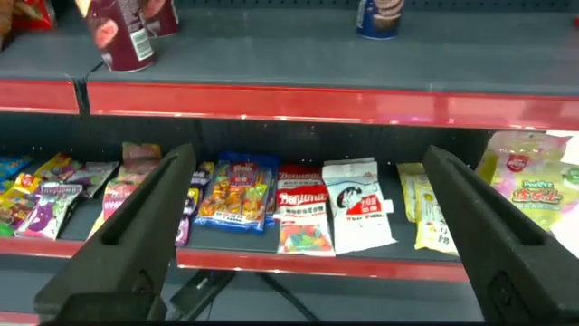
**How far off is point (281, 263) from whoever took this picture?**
about 65.4 cm

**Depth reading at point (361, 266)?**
about 64.9 cm

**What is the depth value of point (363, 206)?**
about 68.3 cm

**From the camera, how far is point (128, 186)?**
about 72.8 cm

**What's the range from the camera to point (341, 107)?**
about 35.4 cm

